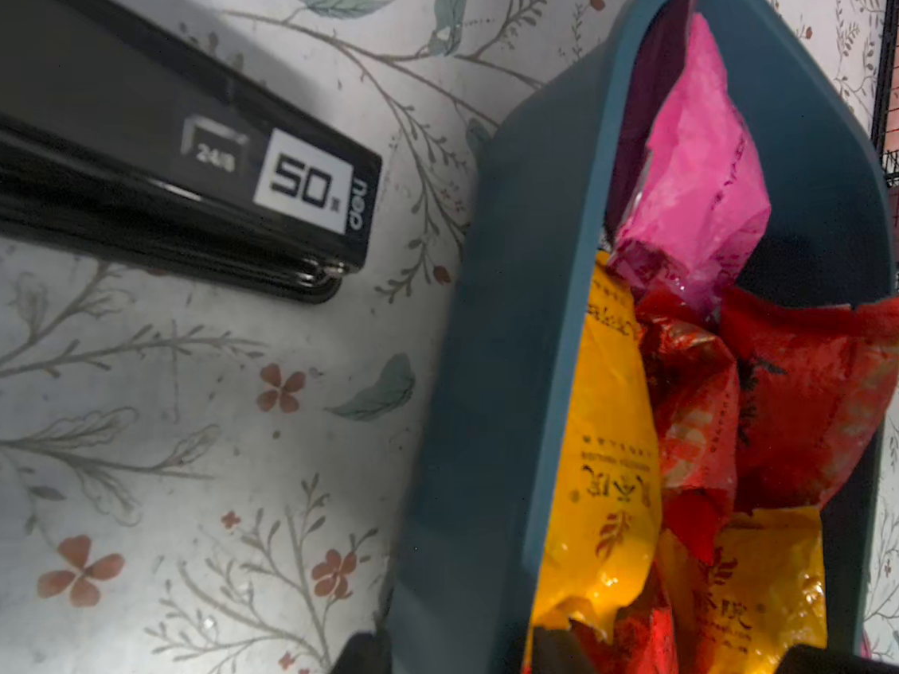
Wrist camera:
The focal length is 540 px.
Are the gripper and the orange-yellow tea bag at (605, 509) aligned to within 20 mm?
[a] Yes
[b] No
b
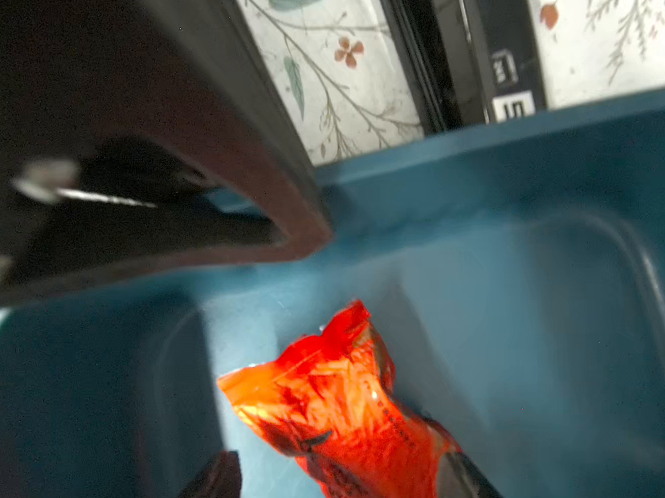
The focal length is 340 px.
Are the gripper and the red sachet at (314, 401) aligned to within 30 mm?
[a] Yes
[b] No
a
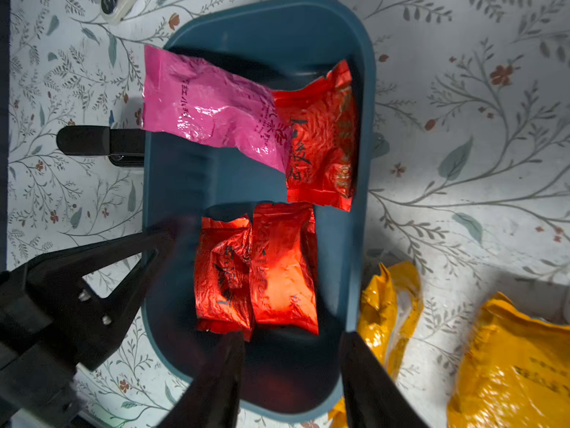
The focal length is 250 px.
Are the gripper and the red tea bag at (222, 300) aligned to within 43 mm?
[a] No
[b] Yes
a
